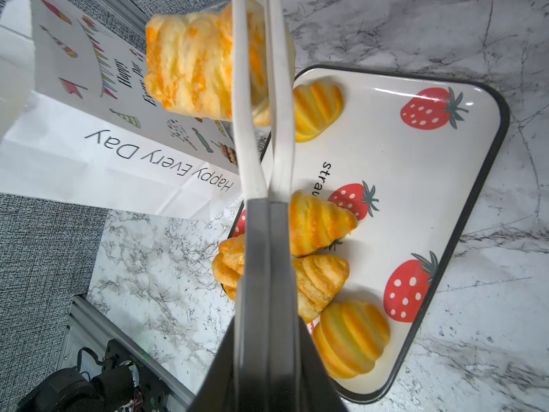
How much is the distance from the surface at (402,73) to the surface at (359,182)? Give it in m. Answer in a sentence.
In the real scene, the surface at (402,73) and the surface at (359,182) are separated by 0.143 m, point to point.
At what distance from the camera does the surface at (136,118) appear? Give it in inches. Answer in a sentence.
The depth of the surface at (136,118) is 9.0 in.
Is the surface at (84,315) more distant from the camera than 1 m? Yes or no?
no
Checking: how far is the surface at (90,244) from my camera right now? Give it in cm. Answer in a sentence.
Looking through the camera, the surface at (90,244) is about 63.9 cm away.
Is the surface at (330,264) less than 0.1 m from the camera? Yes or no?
no
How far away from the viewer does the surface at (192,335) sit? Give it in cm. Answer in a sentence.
From where the picture was taken, the surface at (192,335) is about 40.6 cm away.
